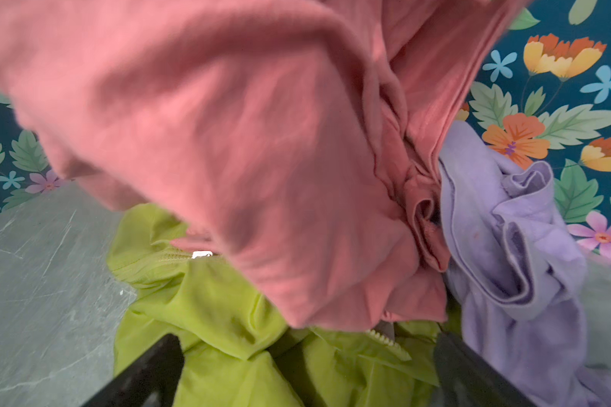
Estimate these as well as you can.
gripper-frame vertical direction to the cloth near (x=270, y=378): down
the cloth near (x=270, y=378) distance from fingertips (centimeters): 11.2
